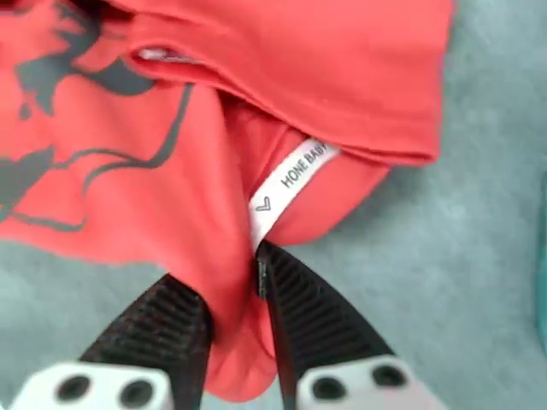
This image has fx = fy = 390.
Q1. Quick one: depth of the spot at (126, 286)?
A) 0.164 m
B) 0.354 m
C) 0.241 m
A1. C

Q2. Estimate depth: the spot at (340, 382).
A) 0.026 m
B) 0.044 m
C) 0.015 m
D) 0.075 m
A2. D

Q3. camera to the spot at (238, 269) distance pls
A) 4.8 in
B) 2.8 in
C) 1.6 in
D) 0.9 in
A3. A

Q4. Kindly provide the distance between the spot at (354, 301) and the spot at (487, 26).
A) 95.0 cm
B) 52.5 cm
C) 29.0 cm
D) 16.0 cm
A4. D

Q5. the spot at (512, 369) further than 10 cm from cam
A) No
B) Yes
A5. B

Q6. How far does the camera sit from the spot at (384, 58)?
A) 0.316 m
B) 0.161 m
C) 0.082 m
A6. B

